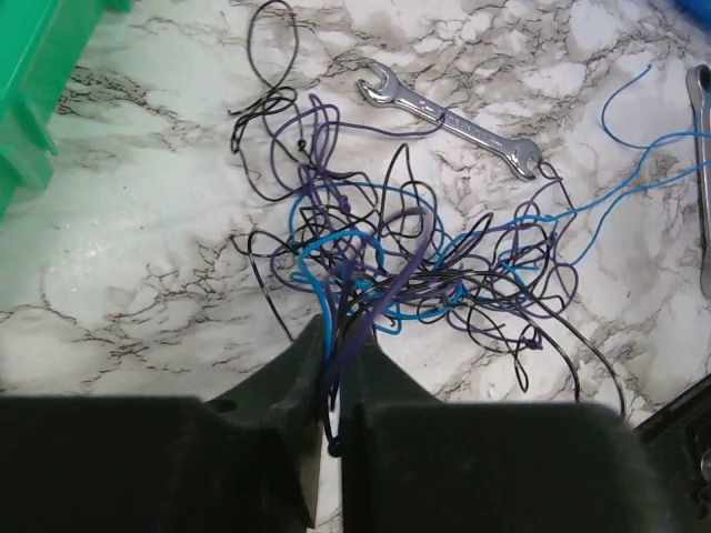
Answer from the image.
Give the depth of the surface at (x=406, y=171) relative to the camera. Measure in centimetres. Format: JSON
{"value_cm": 26.5}
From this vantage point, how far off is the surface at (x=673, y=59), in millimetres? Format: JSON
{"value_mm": 417}
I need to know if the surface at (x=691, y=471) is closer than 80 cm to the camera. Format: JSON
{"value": true}
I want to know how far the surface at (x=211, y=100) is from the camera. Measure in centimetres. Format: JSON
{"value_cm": 21.4}
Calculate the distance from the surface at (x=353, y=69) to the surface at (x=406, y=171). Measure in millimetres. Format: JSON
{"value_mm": 66}
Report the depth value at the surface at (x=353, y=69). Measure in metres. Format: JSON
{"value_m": 0.252}
